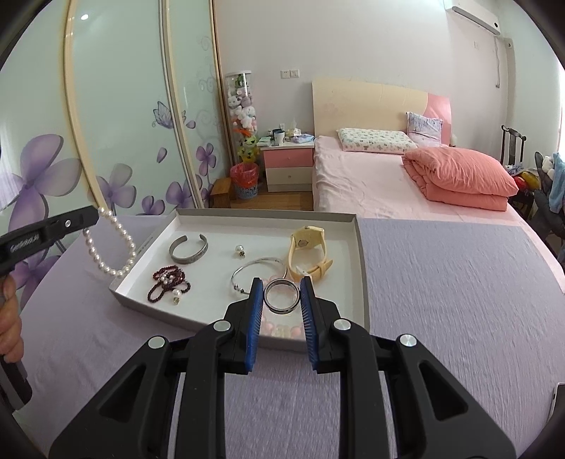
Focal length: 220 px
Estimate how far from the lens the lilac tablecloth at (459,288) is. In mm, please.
218
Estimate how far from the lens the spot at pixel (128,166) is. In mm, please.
880
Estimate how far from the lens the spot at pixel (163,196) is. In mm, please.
1205
